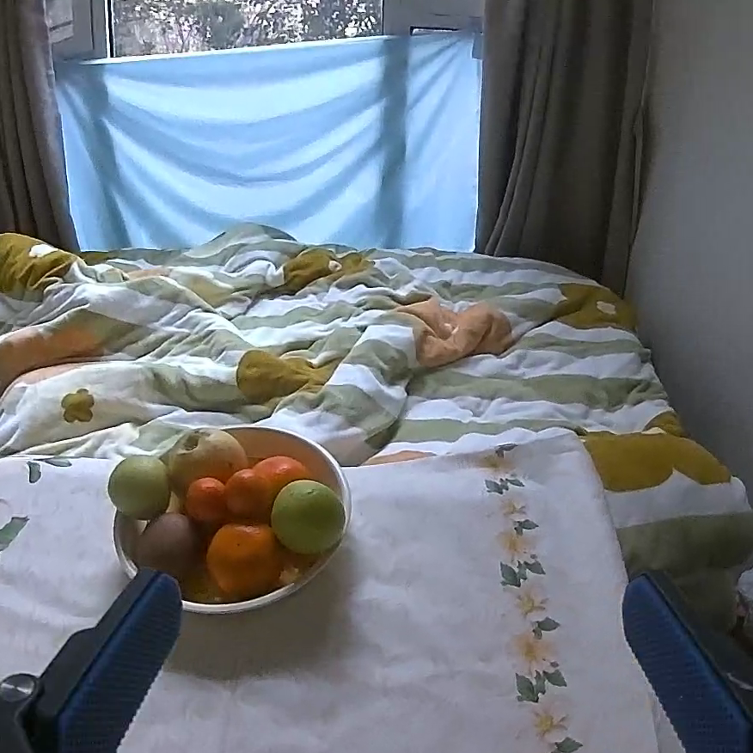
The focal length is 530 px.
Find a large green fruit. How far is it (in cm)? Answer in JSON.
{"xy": [309, 512], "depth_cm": 36.6}
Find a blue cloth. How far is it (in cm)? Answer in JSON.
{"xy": [352, 143], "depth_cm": 140.0}
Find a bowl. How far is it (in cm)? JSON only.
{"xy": [260, 442], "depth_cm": 48.8}
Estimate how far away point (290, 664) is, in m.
0.344
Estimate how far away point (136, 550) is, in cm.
37.6
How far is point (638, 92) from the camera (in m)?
1.069
